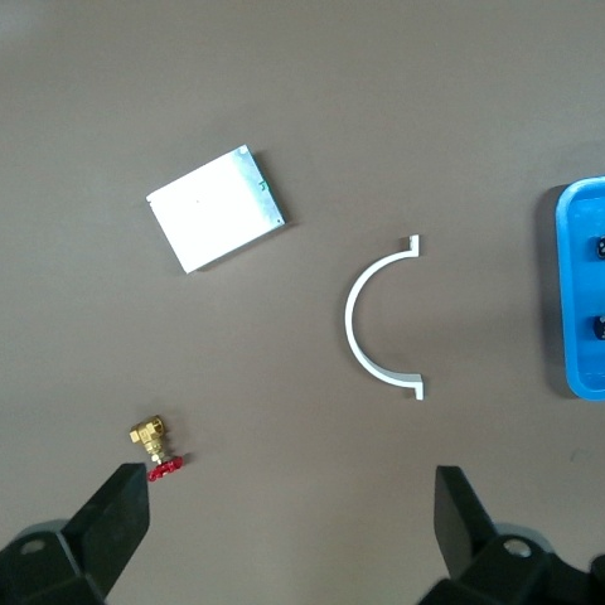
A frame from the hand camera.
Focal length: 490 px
How far must the arm move sideways so the gripper is aligned with the white curved strip at (411, 381)?
[1] 0.12 m to the right
[2] 0.12 m to the left
1
Measured only along the gripper's pointing direction, how far away from the fingertips is the white curved strip at (411, 381)?
[1] 0.29 m
[2] 0.43 m
2
